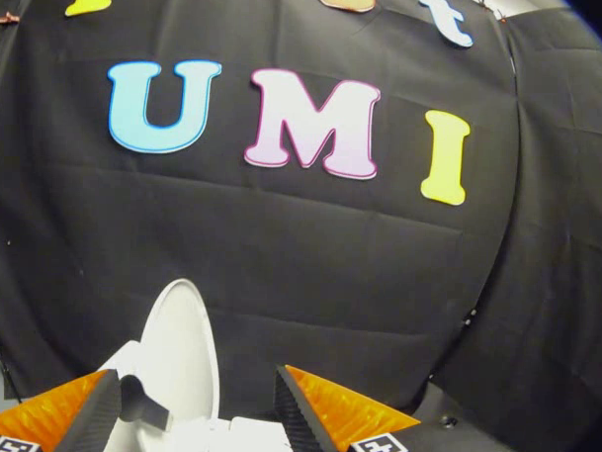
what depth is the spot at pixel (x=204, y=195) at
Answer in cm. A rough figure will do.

86 cm

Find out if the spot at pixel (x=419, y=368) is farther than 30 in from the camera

yes

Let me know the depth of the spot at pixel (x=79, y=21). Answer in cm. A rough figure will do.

66 cm

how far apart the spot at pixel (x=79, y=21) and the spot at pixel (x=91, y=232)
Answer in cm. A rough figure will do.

88 cm

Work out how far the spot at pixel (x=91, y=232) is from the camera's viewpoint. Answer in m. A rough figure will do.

0.83 m

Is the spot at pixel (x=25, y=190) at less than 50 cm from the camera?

no

